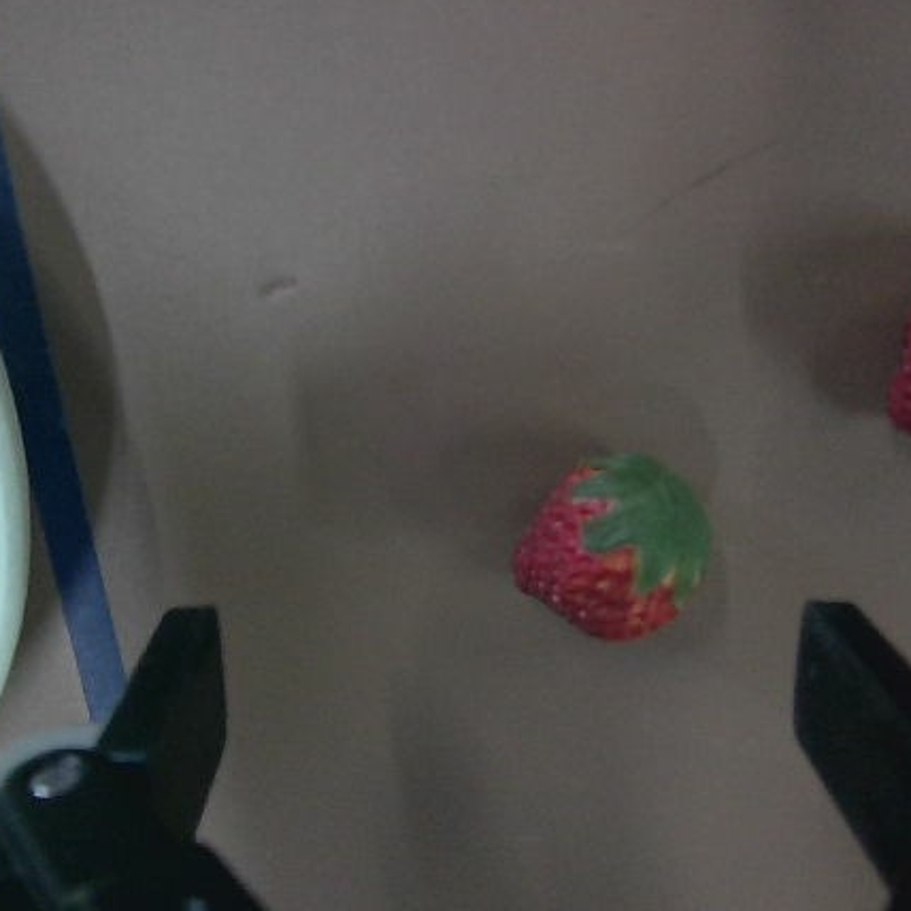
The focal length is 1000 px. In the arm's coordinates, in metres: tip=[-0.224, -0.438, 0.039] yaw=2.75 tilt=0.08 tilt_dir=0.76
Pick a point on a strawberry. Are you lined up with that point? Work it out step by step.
Strawberry: at (611, 550)
Going straight down, the gripper lands at: (505, 551)
Offset right in the picture ≈ 0.018 m
Offset up in the picture ≈ 0.009 m
Picture right, in the arm's axes = (cos(yaw), sin(yaw)) = (cos(2.75), sin(2.75)) = (-0.924, 0.382)
Picture up, in the arm's axes = (-sin(yaw), cos(yaw)) = (-0.382, -0.924)
Move = offset right * picture right + offset up * picture up = 0.018 * (-0.924, 0.382) + 0.009 * (-0.382, -0.924) = (-0.020, -0.001) m
Target = tip + move = (-0.224, -0.438) + (-0.020, -0.001) = (-0.244, -0.439) m
Distance to move = sqrt((-0.020)^2 + (-0.001)^2) = 0.02002 m
Lined up (within 0.02 m)? 0.02002 >= 0.02, so no
